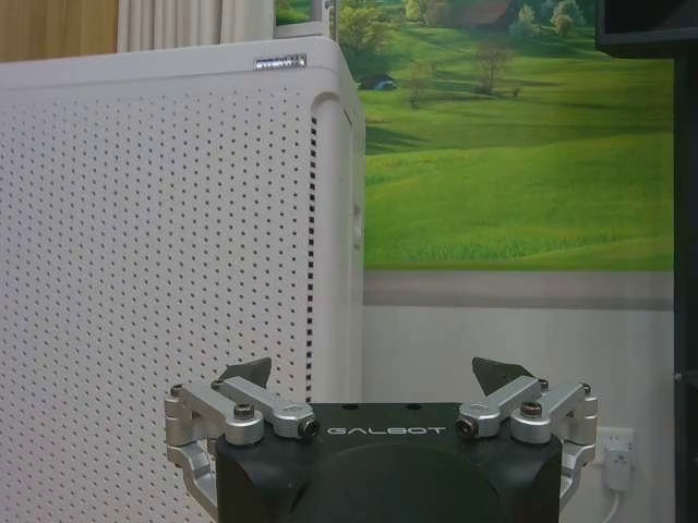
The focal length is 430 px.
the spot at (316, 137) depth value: 21.1 inches
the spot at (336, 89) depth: 21.4 inches
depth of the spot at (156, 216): 22.2 inches
